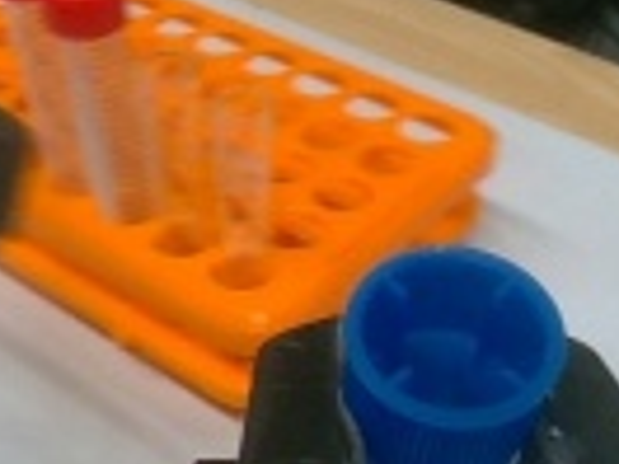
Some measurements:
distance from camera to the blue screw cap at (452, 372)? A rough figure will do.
About 0.07 m
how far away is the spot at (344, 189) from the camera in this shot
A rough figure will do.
About 0.31 m
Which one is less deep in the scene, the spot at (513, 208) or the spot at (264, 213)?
The spot at (264, 213)
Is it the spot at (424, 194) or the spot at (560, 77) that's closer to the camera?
The spot at (424, 194)
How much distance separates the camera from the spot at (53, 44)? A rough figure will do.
About 0.26 m
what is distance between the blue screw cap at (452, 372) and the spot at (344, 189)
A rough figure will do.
About 0.24 m
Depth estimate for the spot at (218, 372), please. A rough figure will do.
About 0.29 m
